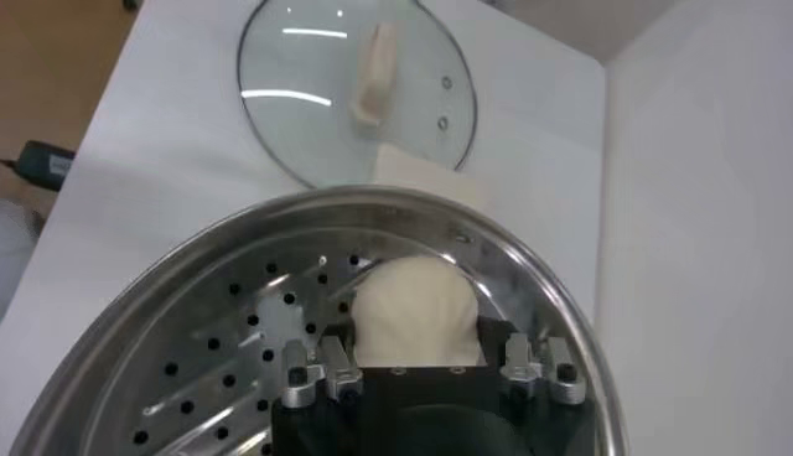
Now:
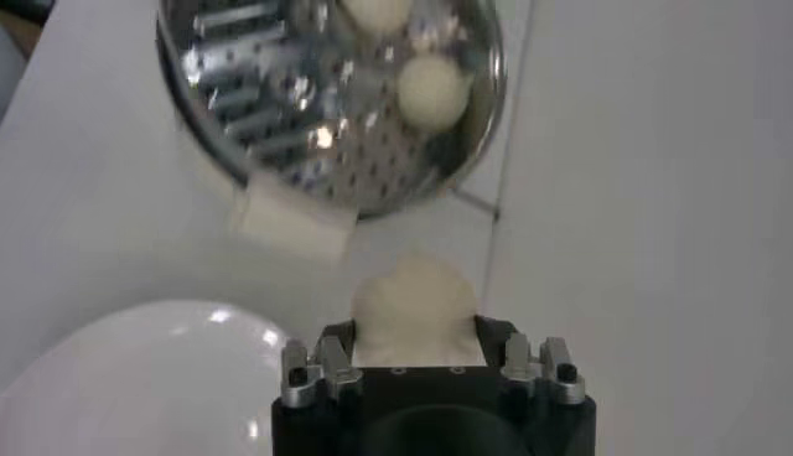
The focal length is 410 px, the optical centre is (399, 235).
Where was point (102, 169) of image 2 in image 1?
out of view
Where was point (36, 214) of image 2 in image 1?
out of view
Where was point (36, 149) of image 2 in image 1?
out of view
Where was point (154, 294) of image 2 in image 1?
out of view
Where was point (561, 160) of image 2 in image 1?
[685, 419]
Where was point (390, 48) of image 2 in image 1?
hidden
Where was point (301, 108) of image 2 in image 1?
out of view
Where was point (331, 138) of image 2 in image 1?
out of view
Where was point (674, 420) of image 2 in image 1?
out of view
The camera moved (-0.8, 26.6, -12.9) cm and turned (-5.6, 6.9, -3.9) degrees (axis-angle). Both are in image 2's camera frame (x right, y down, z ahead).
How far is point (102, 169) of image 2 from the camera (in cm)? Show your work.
Same point in image 1: out of view, so can't triangulate
Estimated depth ≈ 41.6 cm
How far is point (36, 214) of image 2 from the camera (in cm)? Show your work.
Same point in image 1: out of view, so can't triangulate
Estimated depth ≈ 38.9 cm
